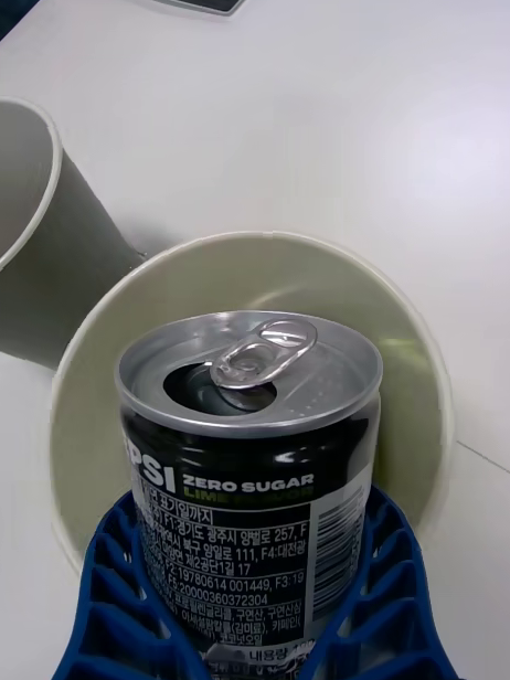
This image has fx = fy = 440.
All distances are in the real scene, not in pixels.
- Based on this photo, what's the distance between pixel (x=20, y=450) and pixel (x=296, y=230)?
- approx. 0.404 metres
- Pixel (x=296, y=230) is how far from the camera?
- approx. 0.506 metres
- What's the range from the camera to pixel (x=294, y=7)?
- approx. 0.668 metres
